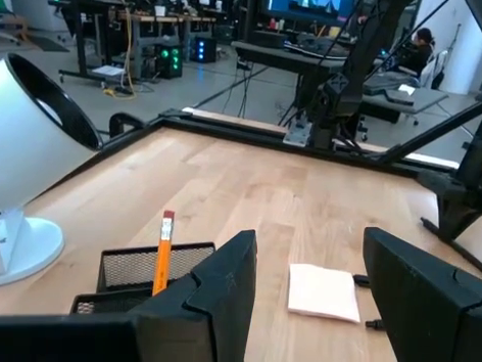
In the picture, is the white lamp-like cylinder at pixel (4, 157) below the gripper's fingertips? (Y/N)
N
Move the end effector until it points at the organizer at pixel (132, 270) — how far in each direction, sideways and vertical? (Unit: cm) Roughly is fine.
Left 15 centimeters and down 13 centimeters
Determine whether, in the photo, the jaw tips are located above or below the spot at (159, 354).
Above
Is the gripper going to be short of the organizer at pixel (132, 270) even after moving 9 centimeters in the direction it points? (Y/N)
Y
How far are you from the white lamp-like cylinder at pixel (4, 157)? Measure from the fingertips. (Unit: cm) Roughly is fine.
28 centimeters
